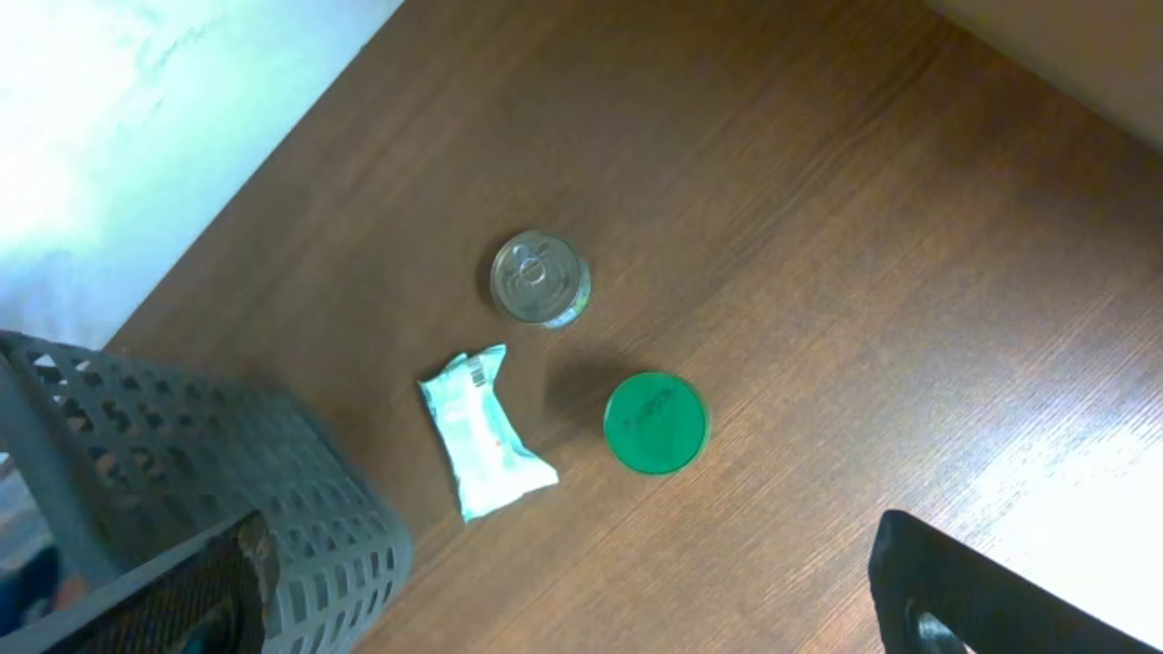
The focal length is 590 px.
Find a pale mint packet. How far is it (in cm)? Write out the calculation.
Pixel: (498, 471)
Endpoints: (454, 358), (512, 501)
Size in pixels = √((512 - 454)² + (501 - 358)²) = 154 px
Actual size ≈ 12.2 cm
Depth = focal length · actual size / size in pixels = 590 · 12.2 / 154 = 46.7 cm
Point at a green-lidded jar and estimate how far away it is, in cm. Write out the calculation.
Pixel: (656, 424)
Endpoints: (604, 423), (709, 423)
Size in pixels = 709 - 604 = 105 px
Actual size ≈ 6.7 cm
Depth = focal length · actual size / size in pixels = 590 · 6.7 / 105 = 37.6 cm
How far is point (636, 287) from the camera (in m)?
0.476
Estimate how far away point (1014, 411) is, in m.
0.396
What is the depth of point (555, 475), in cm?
46.5
